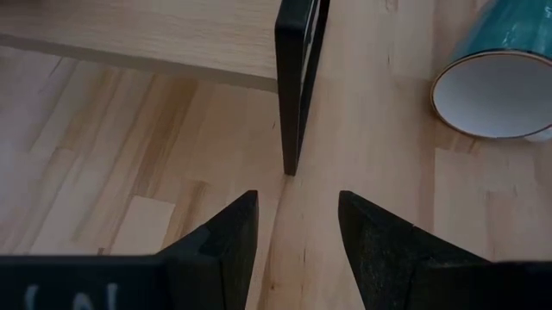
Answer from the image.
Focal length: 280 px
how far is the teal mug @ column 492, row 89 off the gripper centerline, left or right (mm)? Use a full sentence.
Compared with the fingertips, the teal mug @ column 492, row 89 sits off to the side by 170 mm right.

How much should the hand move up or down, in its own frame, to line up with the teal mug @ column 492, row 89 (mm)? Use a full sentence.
The TCP, moving up or down in gripper coordinates to center on the teal mug @ column 492, row 89, needs to go 30 mm up.

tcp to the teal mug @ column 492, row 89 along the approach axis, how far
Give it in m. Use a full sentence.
Along the tool axis, the teal mug @ column 492, row 89 sits beyond the tool tip by 0.144 m.

